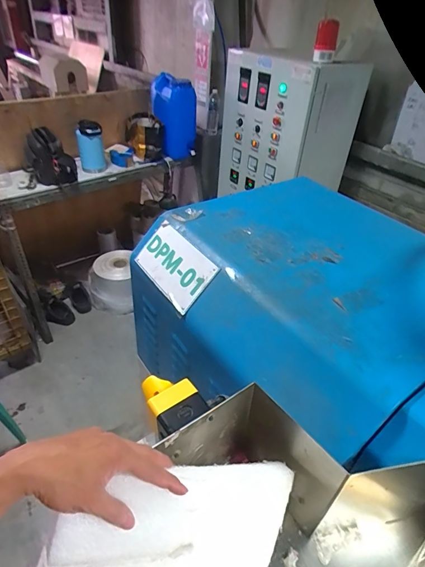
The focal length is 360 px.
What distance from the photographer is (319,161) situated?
1.91 m

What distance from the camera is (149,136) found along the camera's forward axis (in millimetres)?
2156

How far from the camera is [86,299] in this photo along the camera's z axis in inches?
93.92

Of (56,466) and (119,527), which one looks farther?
(119,527)

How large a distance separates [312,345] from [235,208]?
47.0 centimetres

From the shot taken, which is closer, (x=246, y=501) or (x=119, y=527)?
(x=119, y=527)

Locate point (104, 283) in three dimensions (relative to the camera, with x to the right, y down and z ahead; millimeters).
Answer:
(-687, 2, 2307)

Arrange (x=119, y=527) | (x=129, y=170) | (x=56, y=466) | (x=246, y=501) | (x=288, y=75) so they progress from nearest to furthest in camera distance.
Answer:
(x=56, y=466) < (x=119, y=527) < (x=246, y=501) < (x=288, y=75) < (x=129, y=170)

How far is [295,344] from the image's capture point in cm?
61.4

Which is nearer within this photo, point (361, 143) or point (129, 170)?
point (361, 143)

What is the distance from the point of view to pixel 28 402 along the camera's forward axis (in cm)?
173.7

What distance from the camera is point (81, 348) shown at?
6.680 feet

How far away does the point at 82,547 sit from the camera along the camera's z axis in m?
0.40

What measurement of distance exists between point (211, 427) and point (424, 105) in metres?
1.87

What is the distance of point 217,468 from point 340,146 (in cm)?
186.5

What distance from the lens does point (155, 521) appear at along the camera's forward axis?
426 millimetres

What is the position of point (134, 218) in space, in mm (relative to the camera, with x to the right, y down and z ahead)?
(-572, -478, 2650)

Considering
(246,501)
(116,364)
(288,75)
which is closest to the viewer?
(246,501)

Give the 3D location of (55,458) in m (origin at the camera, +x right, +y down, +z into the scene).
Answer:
(-0.162, 0.181, 0.372)

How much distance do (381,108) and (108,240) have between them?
193.1cm

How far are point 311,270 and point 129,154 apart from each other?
1780 mm

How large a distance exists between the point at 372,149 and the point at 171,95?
115.8 cm

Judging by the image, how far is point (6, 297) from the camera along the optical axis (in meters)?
1.68
